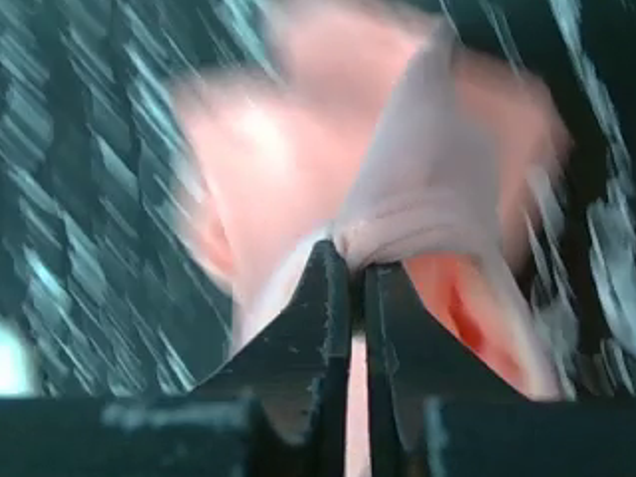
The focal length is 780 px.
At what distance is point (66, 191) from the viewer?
2.117 feet

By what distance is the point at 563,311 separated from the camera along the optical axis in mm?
416

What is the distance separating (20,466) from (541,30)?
0.42 metres

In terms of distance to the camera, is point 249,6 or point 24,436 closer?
point 24,436

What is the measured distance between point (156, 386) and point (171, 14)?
0.28m

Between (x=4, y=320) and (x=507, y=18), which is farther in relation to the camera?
(x=4, y=320)

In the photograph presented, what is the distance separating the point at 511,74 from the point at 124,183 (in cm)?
31.9

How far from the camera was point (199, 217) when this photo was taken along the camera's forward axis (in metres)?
0.56

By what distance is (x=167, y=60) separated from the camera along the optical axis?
571 mm

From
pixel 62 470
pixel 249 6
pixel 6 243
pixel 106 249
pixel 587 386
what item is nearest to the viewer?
pixel 62 470

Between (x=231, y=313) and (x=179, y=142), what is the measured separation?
5.08 inches

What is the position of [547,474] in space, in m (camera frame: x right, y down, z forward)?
(0.010, 0.010, 0.033)

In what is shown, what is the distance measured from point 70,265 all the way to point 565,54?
16.94 inches

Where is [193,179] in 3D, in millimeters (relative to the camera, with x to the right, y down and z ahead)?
(-88, -43, 563)

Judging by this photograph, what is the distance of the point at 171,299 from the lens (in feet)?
1.92

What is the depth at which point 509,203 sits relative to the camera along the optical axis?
426mm

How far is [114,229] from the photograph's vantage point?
61.6 centimetres

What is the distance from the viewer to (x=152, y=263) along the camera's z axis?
1.949 feet

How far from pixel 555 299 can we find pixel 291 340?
346mm

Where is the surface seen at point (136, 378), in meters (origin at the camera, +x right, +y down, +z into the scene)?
(-0.137, 0.105, 0.612)

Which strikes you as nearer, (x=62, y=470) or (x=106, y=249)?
(x=62, y=470)

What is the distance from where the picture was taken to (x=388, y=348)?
9.6 centimetres

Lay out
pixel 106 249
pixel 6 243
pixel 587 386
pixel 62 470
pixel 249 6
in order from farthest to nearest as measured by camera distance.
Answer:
pixel 6 243
pixel 106 249
pixel 249 6
pixel 587 386
pixel 62 470
